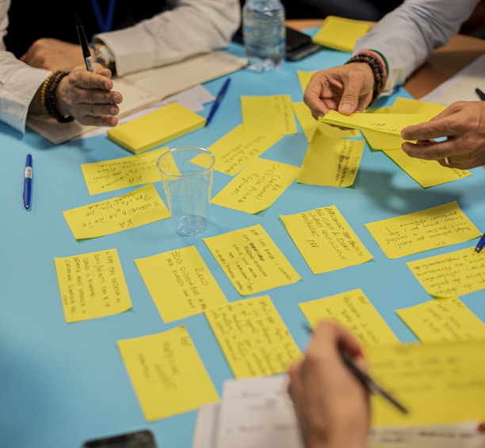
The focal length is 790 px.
In the real world, how wide is the pen held in hand located at (368, 380)?
a) 3 cm
b) 4 cm
c) 2 cm
d) 1 cm

d

Could you tell me whether the beaded bracelet located at (375, 69) would fit into a gap 4 cm wide?
a) Yes
b) No

b

How wide must the gripper open to fit around the blue pen located at (28, 182)? Roughly is fine.

1 cm.

Please tell me the depth of the beaded bracelet located at (375, 69) as seen from the camera.
a) 241 cm
b) 57 cm
c) 28 cm
d) 117 cm

d

Estimate how far from the lens the yellow sticky note located at (423, 230) is.
a) 50 cm
b) 98 cm
c) 70 cm
d) 137 cm

b

What would the smartphone located at (292, 43) measure tip to tip?
a) 29 cm
b) 15 cm
c) 56 cm
d) 8 cm

b

